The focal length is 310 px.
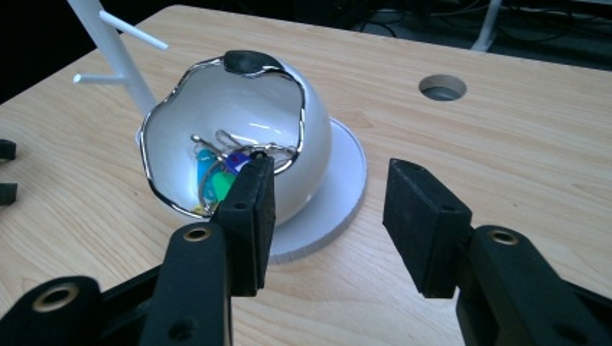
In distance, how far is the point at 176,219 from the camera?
277 mm

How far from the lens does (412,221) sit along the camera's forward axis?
0.281 ft

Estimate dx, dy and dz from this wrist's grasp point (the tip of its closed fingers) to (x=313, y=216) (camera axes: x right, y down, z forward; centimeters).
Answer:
(-0.2, 2.8, 13.1)

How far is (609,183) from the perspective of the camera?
245mm

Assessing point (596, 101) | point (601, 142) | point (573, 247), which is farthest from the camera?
point (596, 101)

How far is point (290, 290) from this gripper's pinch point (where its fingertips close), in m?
0.138

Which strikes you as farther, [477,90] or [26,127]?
[26,127]

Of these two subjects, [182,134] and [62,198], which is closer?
[182,134]

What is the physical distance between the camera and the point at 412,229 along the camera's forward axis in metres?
0.086

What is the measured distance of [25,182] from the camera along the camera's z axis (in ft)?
1.100

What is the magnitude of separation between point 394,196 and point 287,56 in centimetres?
37.0

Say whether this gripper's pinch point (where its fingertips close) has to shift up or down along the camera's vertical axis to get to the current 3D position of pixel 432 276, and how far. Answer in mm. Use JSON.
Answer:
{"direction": "down", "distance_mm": 19}

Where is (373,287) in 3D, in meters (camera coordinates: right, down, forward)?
(0.047, 0.080, 0.218)

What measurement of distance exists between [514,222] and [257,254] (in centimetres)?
23.1

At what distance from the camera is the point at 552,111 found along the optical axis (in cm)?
30.1

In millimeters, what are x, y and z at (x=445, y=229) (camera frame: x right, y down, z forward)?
(33, 14, 74)

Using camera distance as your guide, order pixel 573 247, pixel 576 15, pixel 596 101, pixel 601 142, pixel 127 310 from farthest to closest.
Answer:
pixel 576 15 > pixel 596 101 > pixel 601 142 > pixel 573 247 > pixel 127 310

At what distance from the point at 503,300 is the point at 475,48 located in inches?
65.66

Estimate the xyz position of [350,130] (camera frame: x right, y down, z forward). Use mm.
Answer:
(42, -40, 299)

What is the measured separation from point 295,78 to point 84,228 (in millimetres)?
240

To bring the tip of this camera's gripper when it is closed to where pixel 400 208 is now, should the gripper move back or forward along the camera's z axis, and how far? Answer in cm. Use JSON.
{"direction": "back", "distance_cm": 1.9}

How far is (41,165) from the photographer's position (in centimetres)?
35.0

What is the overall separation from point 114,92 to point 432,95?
411mm

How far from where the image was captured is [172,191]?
0.738 feet

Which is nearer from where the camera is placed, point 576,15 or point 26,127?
point 26,127

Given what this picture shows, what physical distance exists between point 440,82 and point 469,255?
13.39 inches

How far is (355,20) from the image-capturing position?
5.464ft
